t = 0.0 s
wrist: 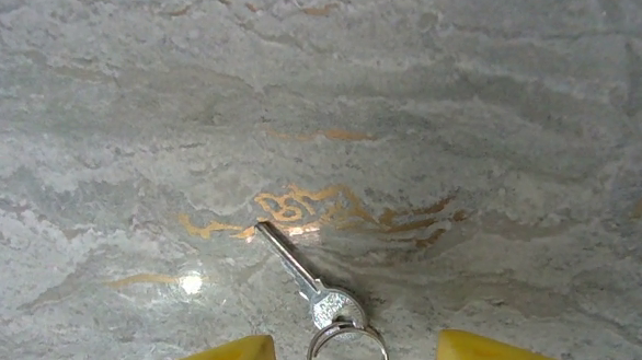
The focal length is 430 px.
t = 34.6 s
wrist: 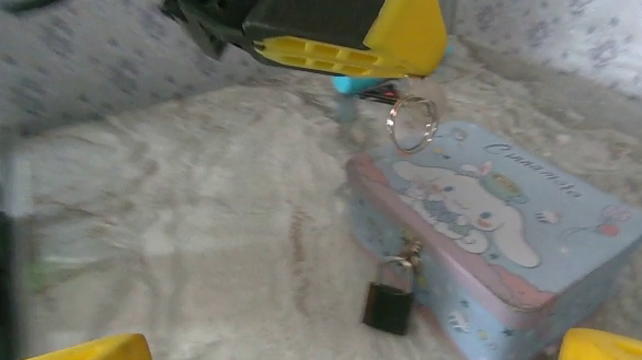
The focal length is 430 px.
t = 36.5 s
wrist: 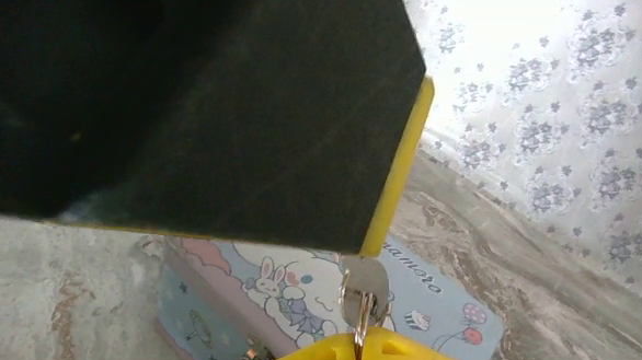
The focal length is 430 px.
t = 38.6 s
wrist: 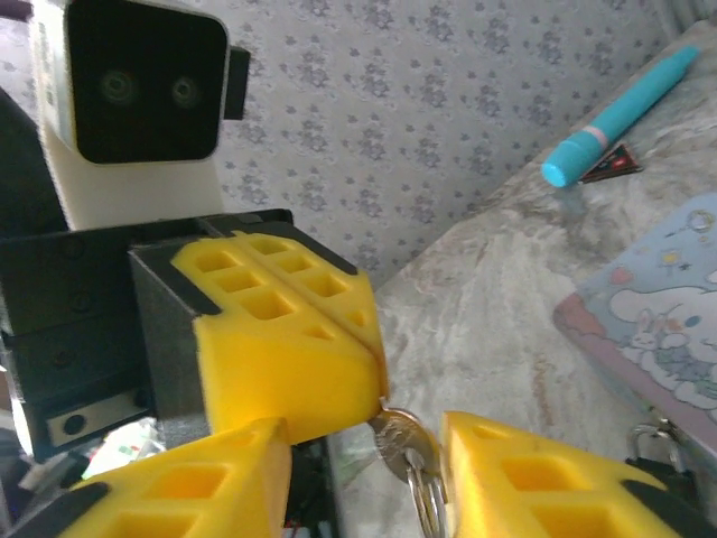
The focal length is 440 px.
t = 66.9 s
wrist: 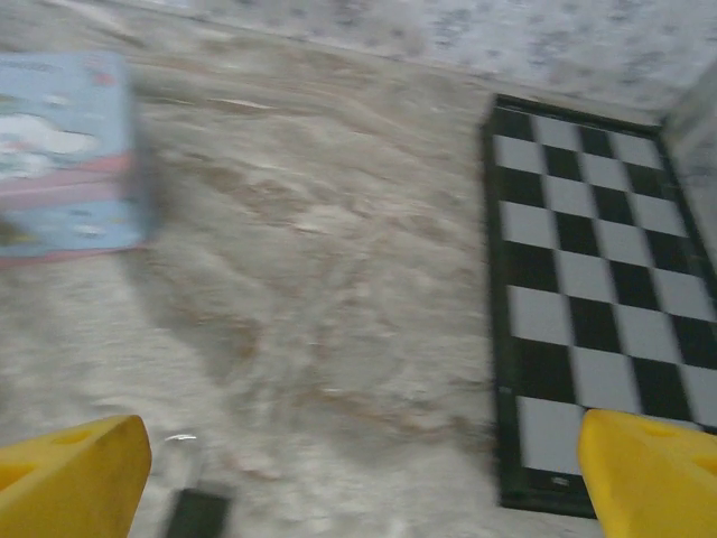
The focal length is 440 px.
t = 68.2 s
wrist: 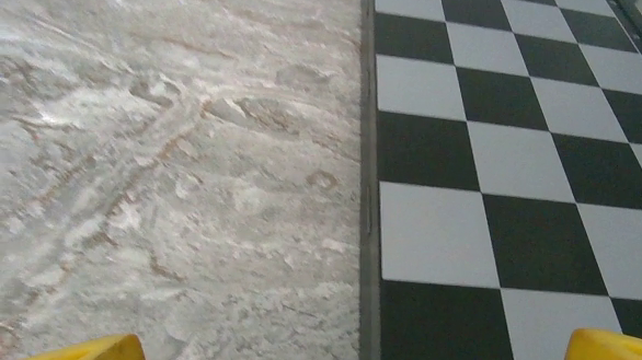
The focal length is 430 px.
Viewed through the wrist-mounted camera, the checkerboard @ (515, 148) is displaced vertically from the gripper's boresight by 11 millimeters up.
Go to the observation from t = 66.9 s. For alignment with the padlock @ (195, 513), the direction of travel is left.
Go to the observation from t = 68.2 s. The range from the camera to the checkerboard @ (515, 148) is 184 millimeters.
